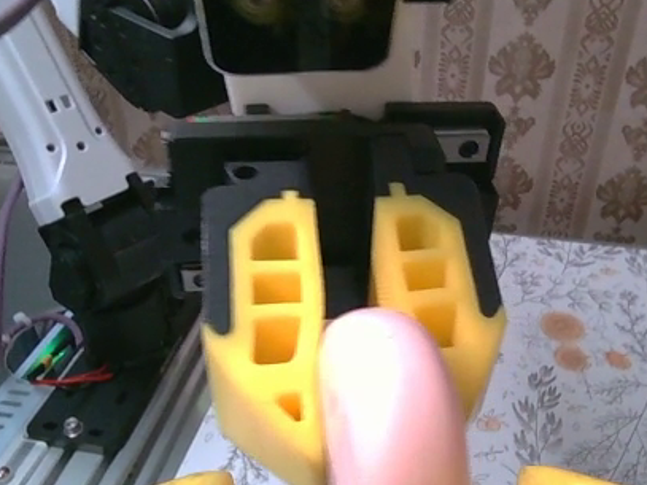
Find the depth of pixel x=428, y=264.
5.6 inches
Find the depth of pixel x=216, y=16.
5.3 inches
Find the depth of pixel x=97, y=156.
16.6 inches
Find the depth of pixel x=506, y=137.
27.2 inches
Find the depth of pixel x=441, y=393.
4.1 inches
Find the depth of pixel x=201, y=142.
6.3 inches
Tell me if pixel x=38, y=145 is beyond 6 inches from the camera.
Yes
